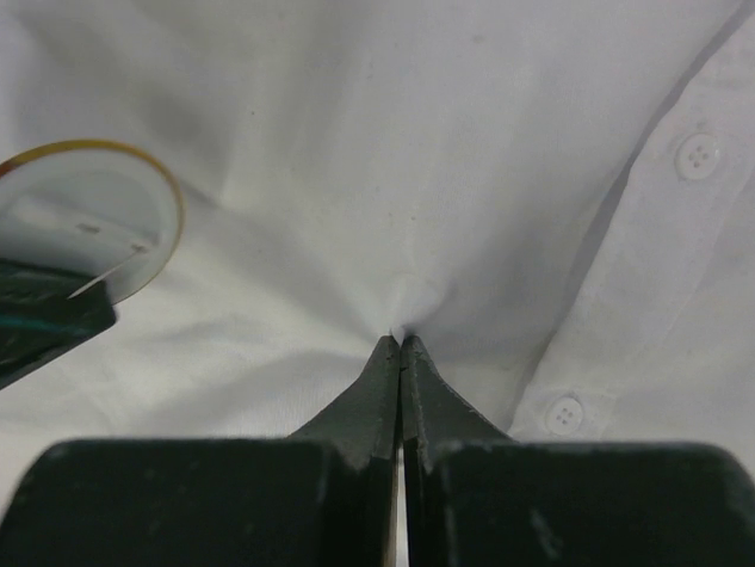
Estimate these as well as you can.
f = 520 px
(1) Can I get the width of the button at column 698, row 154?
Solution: 0.5 inches
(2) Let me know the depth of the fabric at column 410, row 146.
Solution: 5.8 inches
